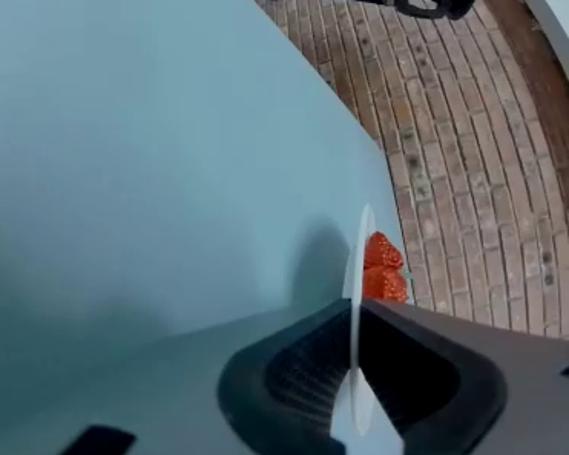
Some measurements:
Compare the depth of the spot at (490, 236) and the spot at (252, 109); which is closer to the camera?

The spot at (252, 109), I think.

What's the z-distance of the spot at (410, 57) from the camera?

Approximately 563 millimetres.

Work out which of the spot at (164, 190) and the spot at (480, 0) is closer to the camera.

That would be the spot at (164, 190).

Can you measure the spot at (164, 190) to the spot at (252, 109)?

It's about 80 millimetres.

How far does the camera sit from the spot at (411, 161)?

Its depth is about 603 millimetres.

